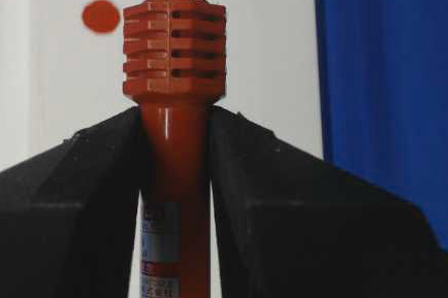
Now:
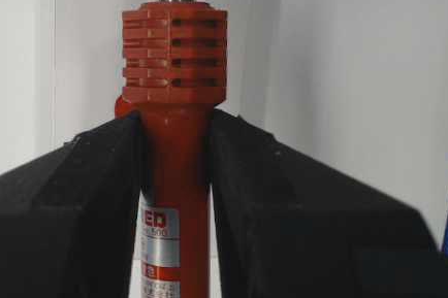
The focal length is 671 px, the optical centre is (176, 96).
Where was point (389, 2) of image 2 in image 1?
[301, 112]
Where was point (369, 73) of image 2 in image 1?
hidden
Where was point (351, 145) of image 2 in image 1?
hidden
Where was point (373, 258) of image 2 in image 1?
on the gripper
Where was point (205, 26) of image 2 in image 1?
moved
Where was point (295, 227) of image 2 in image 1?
on the gripper
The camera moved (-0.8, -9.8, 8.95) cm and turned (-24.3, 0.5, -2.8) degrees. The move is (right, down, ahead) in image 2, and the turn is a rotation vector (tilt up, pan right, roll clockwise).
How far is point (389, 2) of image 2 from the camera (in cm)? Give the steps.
Match in image 1: (301, 112)
Lens distortion: small
Corrected for the turn = (301, 112) rotated by (24.3, -0.5, 2.8) degrees = (311, -181)
Disparity in y = -181 − 2 = -183 px
Pixels from centre = -181 − 96 = -277 px
Depth = (focal length × move down − pixels from centre × move ahead) / disparity = (671 × (-9.8) − (-277) × 8.95) / (-183) = (-6575.8 − (-2479.15)) / (-183) = -4096.65 / (-183) = 22.4 cm
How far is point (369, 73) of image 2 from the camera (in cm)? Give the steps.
Match in image 1: hidden, so can't triangulate
Estimated depth ≈ 23.3 cm
